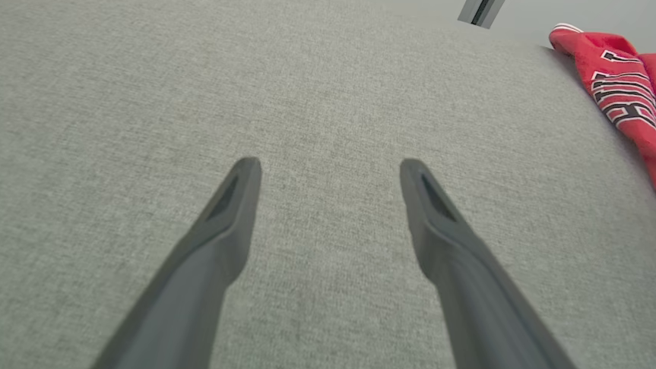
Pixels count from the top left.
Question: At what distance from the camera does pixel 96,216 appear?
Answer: 15.5 centimetres.

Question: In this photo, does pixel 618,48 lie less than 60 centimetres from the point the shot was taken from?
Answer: Yep.

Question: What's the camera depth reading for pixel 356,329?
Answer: 14.8 centimetres.

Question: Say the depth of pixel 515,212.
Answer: 19.9 centimetres.

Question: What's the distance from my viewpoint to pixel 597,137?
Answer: 26.7 centimetres.

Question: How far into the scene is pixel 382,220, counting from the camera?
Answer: 18.0 centimetres.

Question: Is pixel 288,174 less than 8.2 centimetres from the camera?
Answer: Nope.

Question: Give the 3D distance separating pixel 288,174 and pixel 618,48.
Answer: 37.5 centimetres.

